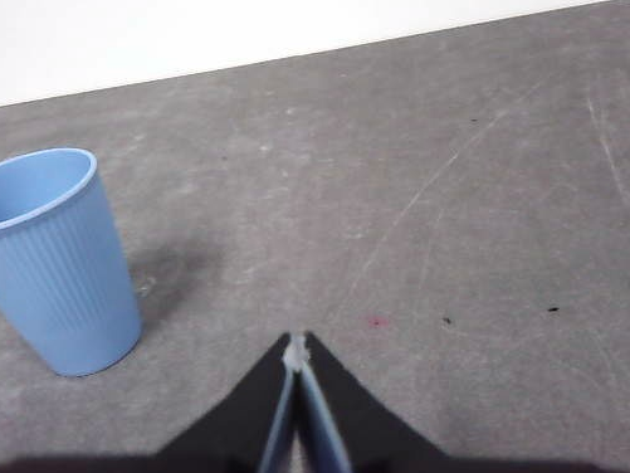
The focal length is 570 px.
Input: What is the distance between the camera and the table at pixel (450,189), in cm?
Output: 39.8
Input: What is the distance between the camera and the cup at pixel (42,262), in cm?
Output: 25.8
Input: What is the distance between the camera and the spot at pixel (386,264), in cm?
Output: 34.3
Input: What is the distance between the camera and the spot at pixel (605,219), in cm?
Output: 34.0
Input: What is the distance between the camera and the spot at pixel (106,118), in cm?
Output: 66.4
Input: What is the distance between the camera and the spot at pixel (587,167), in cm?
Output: 38.9
